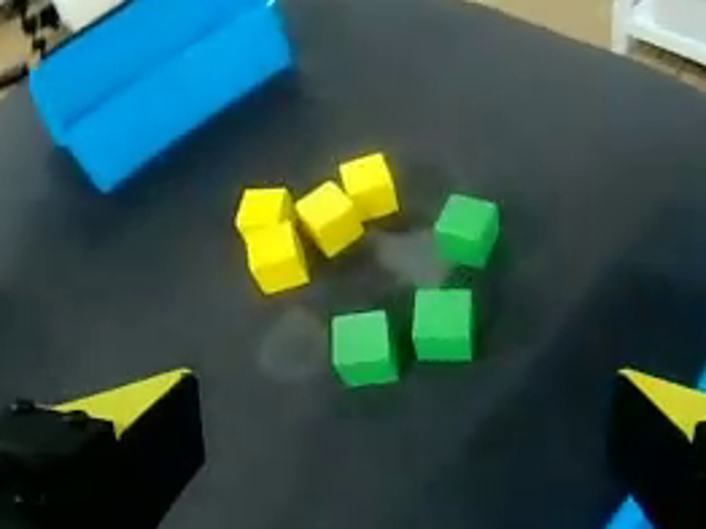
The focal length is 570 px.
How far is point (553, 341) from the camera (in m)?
0.30
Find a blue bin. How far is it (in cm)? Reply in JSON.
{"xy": [211, 36], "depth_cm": 44.2}
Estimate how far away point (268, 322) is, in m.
0.34
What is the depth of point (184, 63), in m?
0.43
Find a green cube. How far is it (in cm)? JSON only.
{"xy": [362, 346], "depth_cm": 28.6}
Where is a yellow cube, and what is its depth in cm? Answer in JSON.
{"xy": [332, 219], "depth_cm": 35.1}
